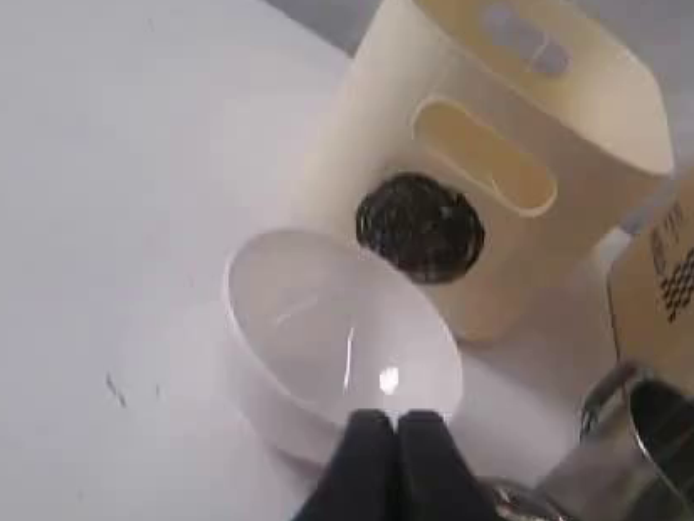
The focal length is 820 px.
* **camera depth of the point at (338,2):** 29 inches
* **measured depth of the point at (143,147):** 18 inches
* **measured distance the point at (417,68) to the point at (256,63):** 10 inches
* **camera-to-point at (417,68) distance:** 15 inches
* **est. distance the point at (26,436) to the point at (227,31):** 16 inches
* **farthest of the point at (256,63) and the point at (26,436):** the point at (256,63)
